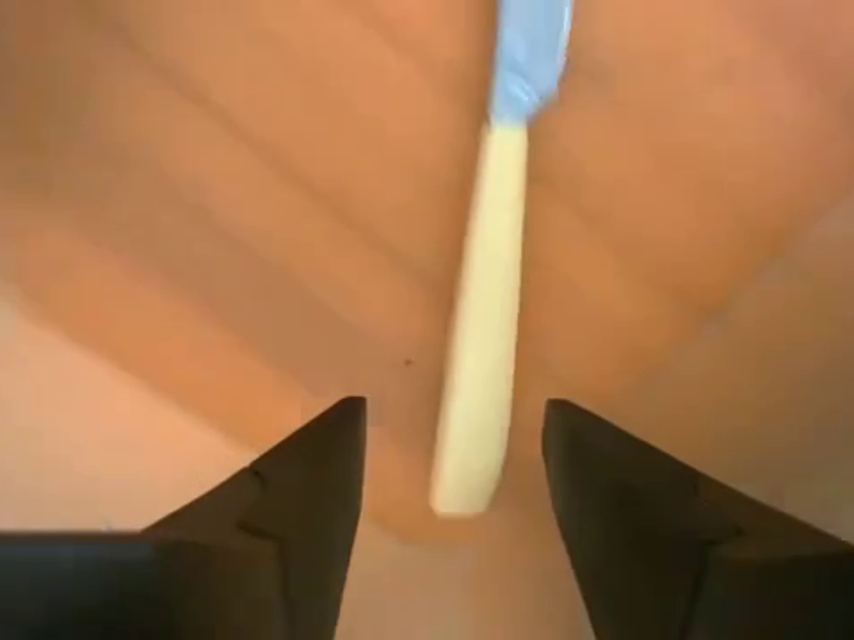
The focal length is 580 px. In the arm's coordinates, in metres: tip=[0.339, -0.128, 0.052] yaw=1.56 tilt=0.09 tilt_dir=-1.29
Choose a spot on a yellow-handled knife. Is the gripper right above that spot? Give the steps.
Yellow-handled knife: pixel (481, 320)
Where the gripper would land: (465, 319)
Offset right in the image: about 0.004 m
Offset up in the image: about -0.001 m
Image right, in the arm's axes = (cos(yaw), sin(yaw)) = (cos(1.56), sin(1.56)) = (0.011, 1.000)
Image up, in the arm's axes = (-sin(yaw), cos(yaw)) = (-1.000, 0.011)
Move = offset right * image right + offset up * image up = 0.004 * (0.011, 1.000) + (-0.001) * (-1.000, 0.011) = (0.001, 0.004) m
Goal = tip + move = (0.339, -0.128) + (0.001, 0.004) = (0.340, -0.124) m
Distance to move = sqrt(0.001^2 + 0.004^2) = 0.004 m
Lined up (within 0.02 m)? 0.004 < 0.02, so yes
